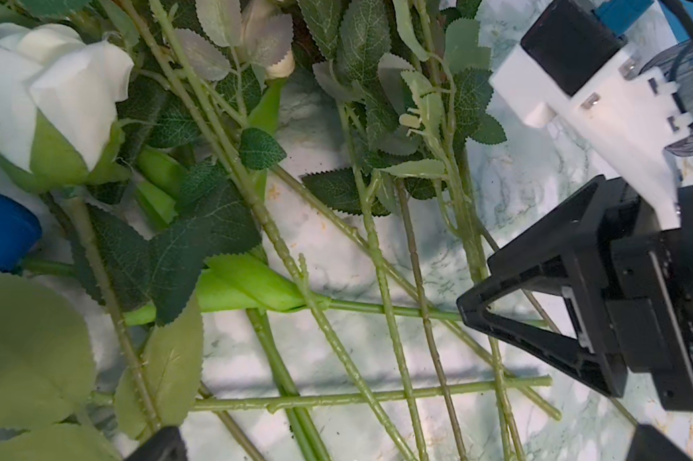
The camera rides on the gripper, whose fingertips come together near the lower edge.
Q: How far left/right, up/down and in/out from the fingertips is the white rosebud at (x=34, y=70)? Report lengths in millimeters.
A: left by 133; up by 52; forward by 104
